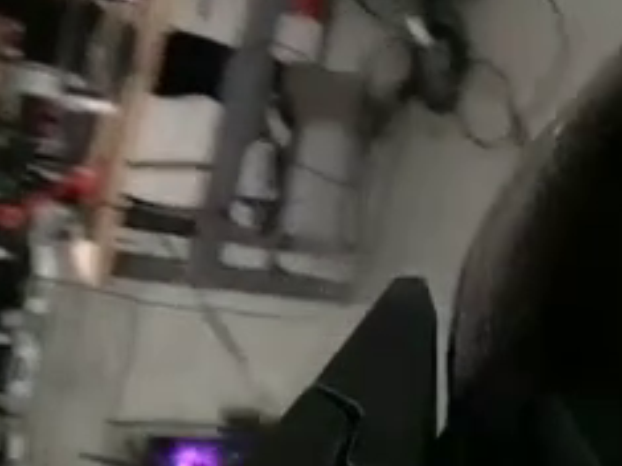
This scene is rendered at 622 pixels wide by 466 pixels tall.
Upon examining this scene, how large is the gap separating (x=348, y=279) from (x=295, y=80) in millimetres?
707

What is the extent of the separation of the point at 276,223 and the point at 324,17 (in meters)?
0.733

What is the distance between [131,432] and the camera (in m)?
2.568

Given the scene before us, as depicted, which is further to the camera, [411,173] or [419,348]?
[411,173]

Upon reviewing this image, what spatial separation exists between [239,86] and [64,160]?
69.1 centimetres

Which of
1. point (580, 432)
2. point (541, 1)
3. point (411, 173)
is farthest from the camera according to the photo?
point (411, 173)

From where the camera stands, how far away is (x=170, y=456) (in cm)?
246.8

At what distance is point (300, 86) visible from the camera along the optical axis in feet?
9.451

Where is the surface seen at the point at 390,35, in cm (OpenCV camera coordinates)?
(26.3, -64.9, 276.8)

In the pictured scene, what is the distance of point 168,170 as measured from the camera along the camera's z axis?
11.432 ft

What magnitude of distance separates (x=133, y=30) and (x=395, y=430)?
2540mm

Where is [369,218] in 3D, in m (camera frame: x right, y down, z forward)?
(0.201, -0.052, 2.906)

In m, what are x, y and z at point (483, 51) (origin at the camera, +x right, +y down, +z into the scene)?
(0.494, -0.519, 2.394)

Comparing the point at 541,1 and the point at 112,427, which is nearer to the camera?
the point at 541,1

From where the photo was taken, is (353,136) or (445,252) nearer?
(445,252)

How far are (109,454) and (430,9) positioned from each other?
1635 mm

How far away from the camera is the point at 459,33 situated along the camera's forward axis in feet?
8.234

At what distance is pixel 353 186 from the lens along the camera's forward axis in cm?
305.0

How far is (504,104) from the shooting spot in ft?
7.460

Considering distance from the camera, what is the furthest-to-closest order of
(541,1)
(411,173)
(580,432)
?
(411,173)
(541,1)
(580,432)

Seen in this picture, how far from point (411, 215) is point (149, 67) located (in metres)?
0.904

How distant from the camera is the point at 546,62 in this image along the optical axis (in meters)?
2.121

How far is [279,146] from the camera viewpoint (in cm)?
297.5
